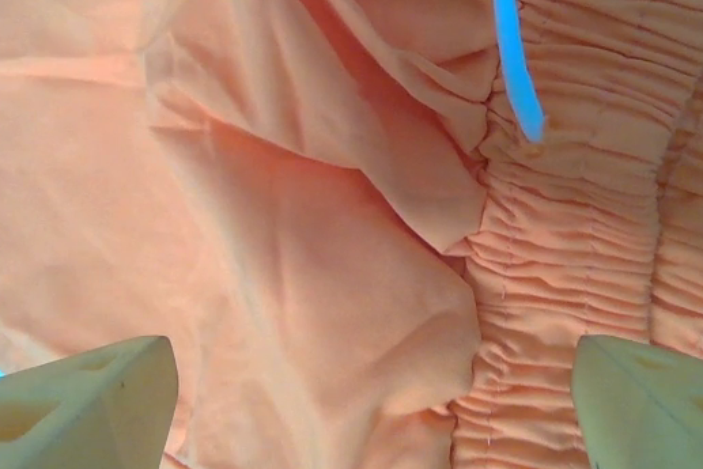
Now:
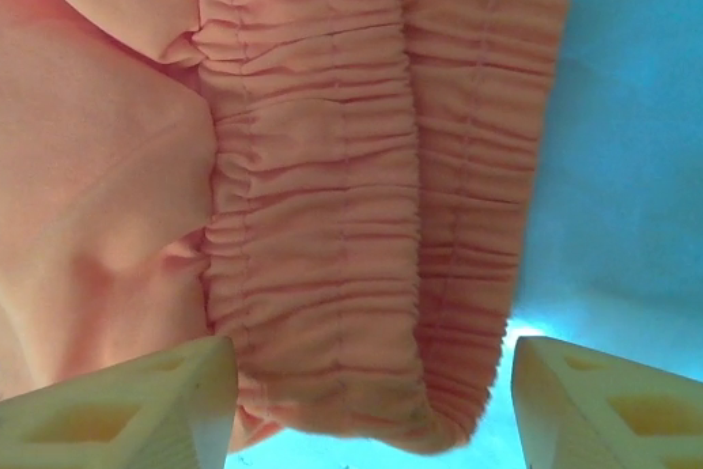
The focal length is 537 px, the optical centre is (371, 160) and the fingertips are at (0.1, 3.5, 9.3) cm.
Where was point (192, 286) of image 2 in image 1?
[443, 446]
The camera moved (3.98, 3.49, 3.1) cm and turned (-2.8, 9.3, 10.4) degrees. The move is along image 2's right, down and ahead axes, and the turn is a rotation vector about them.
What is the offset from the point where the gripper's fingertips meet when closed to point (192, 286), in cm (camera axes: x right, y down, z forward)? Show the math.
Match in image 1: (443, 446)
Lens distortion: small
Corrected for the turn = (443, 446) rotated by (2.8, -9.3, -10.4) degrees = (401, 400)
Shift in x = 401 - 192 = 209 px
Pixels from centre = 401 - 371 = 30 px
Depth = (focal length · move right - pixels from centre · move ahead) / shift = (537 · 3.98 - 30 · 3.1) / 209 = (2137.26 - 93) / 209 = 2044.26 / 209 = 9.8 cm
Right of the camera = (x - centre x) · depth / focal length = (192 - 371) · 9.8 / 537 = -3.3 cm
Down from the camera = (y - centre y) · depth / focal length = (286 - 160) · 9.8 / 537 = 2.3 cm
Offset = (right, down, depth) - fingertips = (-3.3, 2.3, 9.8) - (0.1, 3.5, 9.3) = (-3.4, -1.2, 0.5) cm
If I closed now, would that point be between the fingertips? maybe
